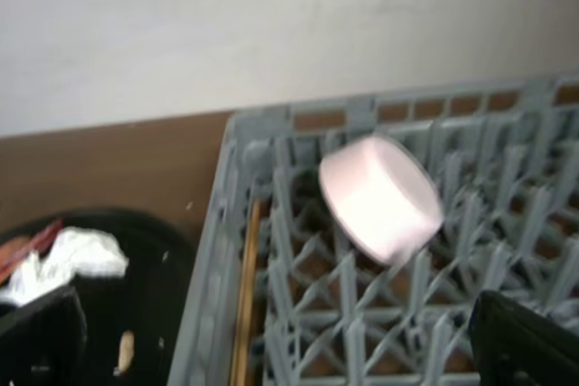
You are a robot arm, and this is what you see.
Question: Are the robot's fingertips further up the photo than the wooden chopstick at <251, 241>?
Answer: No.

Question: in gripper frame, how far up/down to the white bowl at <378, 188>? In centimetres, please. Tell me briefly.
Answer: It's 8.1 centimeters down.

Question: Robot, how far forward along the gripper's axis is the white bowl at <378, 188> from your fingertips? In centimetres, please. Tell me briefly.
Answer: 21.2 centimeters or so.

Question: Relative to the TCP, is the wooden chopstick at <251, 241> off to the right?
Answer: No

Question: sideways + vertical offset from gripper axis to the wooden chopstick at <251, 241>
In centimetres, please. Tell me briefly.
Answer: It's 2.2 centimeters left and 17.6 centimeters down.

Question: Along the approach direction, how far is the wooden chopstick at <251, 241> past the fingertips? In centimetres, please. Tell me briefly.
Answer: About 27.1 centimeters along the axis.

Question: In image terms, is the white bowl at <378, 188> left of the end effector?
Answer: No

